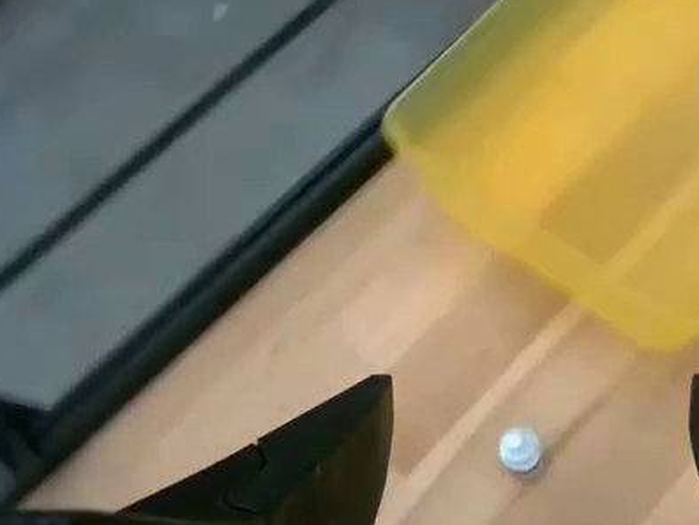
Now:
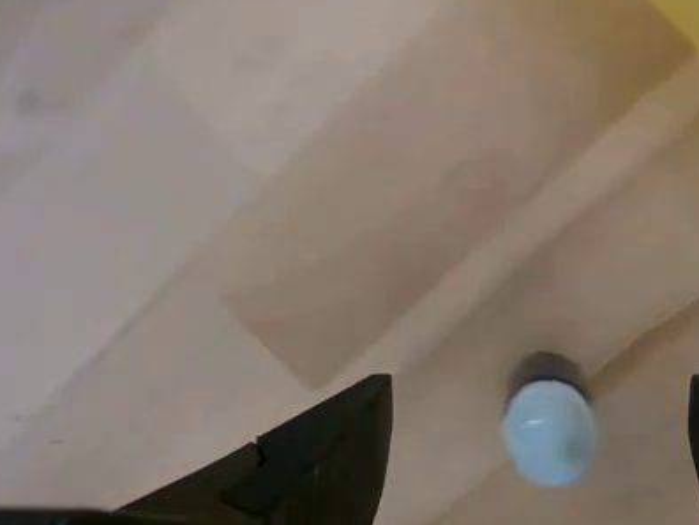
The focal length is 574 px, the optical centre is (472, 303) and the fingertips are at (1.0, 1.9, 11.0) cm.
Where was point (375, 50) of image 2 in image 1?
[433, 312]
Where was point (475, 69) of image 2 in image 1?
[477, 316]
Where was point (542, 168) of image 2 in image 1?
[512, 352]
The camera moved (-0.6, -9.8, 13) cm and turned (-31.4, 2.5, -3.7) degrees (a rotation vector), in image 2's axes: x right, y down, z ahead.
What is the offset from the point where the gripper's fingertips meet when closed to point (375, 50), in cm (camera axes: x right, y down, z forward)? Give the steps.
Same point in image 1: (433, 312)
Lens distortion: small
With the camera's turn undone = (433, 312) rotated by (31.4, -2.5, 3.7) degrees = (410, -40)
Disparity in y = -40 - 50 = -90 px
Pixels from centre = -40 - 303 = -343 px
Depth = (focal length * move down - pixels from centre * move ahead) / disparity = (574 * (-9.8) - (-343) * 13) / (-90) = (-5625.2 - (-4459)) / (-90) = -1166.2 / (-90) = 13.0 cm
Right of the camera = (x - centre x) * depth / focal length = (375 - 472) * 13.0 / 574 = -2.2 cm
Down from the camera = (y - centre y) * depth / focal length = (50 - 303) * 13.0 / 574 = -5.7 cm
Offset = (right, down, depth) - fingertips = (-2.2, -5.7, 13.0) - (1.0, 1.9, 11.0) = (-3.2, -7.6, 2.0) cm
Between the fingers? no
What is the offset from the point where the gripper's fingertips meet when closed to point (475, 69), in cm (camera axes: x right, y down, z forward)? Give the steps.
Same point in image 1: (477, 316)
Lens distortion: small
With the camera's turn undone = (477, 316) rotated by (31.4, -2.5, 3.7) degrees = (461, -30)
Disparity in y = -30 - 69 = -99 px
Pixels from centre = -30 - 303 = -333 px
Depth = (focal length * move down - pixels from centre * move ahead) / disparity = (574 * (-9.8) - (-333) * 13) / (-99) = (-5625.2 - (-4329)) / (-99) = -1296.2 / (-99) = 13.1 cm
Right of the camera = (x - centre x) * depth / focal length = (475 - 472) * 13.1 / 574 = 0.1 cm
Down from the camera = (y - centre y) * depth / focal length = (69 - 303) * 13.1 / 574 = -5.3 cm
Offset = (right, down, depth) - fingertips = (0.1, -5.3, 13.1) - (1.0, 1.9, 11.0) = (-0.9, -7.2, 2.1) cm
Between the fingers? no
